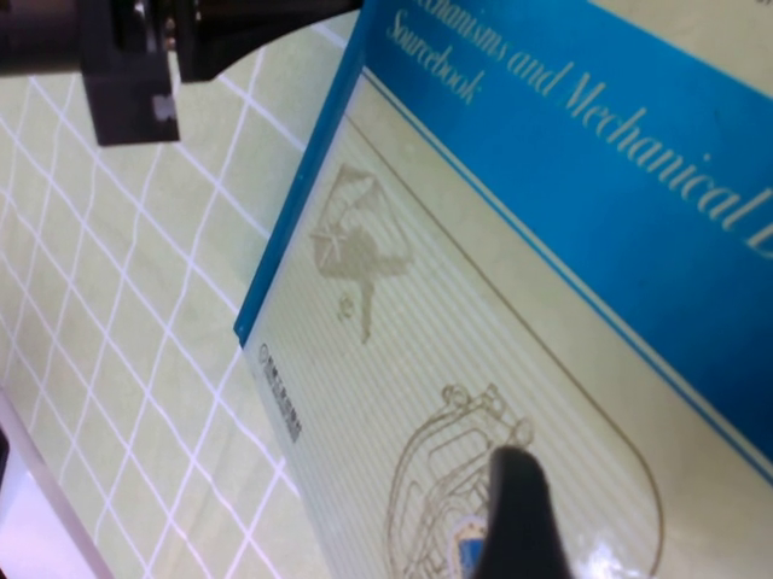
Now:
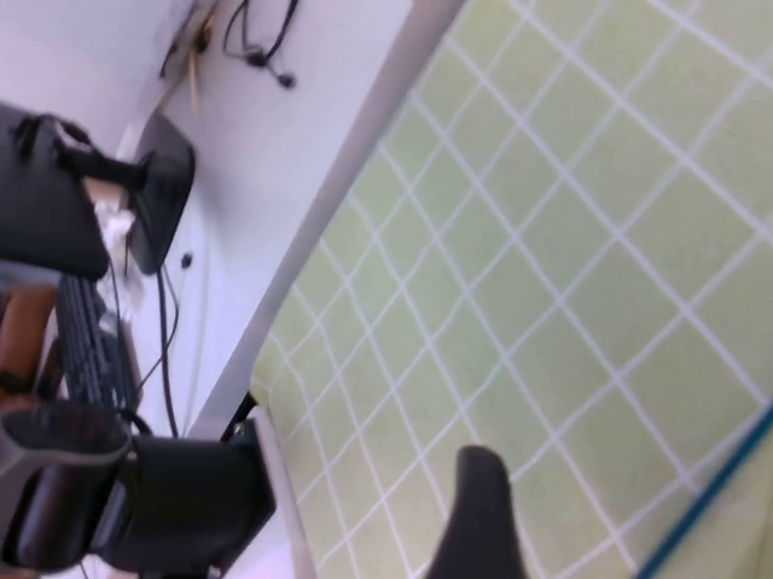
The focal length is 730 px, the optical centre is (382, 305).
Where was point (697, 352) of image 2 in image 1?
[263, 133]
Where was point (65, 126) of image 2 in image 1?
out of view
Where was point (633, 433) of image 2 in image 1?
[241, 228]
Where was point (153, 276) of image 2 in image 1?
out of view
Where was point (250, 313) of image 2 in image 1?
out of view
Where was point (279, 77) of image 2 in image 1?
out of view
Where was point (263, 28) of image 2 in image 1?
out of view
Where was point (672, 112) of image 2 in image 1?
out of view
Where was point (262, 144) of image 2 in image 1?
out of view
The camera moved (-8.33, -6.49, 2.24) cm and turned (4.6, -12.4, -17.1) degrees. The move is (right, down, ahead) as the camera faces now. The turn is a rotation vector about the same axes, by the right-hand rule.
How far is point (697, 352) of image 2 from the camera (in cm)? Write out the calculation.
Same point in image 1: (263, 133)
Lens distortion: small
Corrected for the turn = (263, 133) rotated by (-4.6, 12.4, 17.1) degrees = (466, 190)
Disparity in x = 466 - 697 = -231 px
Pixels from centre = 466 - 382 = 84 px
Depth = (focal length * move right - pixels from centre * move ahead) / disparity = (730 * (-8.33) - 84 * 2.24) / (-231) = (-6080.9 - 188.16) / (-231) = -6269.06 / (-231) = 27.1 cm
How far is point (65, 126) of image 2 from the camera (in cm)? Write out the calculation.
Same point in image 1: out of view, so can't triangulate
Depth ≈ 80.6 cm
